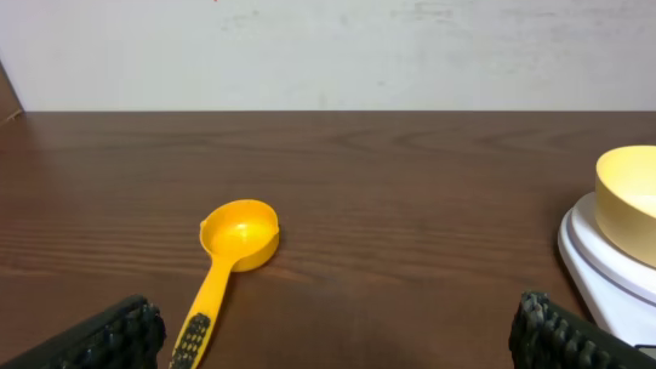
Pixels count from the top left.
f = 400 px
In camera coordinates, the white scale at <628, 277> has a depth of 26.2 cm.
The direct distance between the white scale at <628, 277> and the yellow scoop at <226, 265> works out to 28.9 cm.
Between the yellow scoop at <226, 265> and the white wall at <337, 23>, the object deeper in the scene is the white wall.
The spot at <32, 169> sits 49.4 cm from the camera.
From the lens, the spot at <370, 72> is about 57.1 cm away.
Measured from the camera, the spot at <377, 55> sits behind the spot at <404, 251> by 21.8 cm.
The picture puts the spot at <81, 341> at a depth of 7.3 cm.
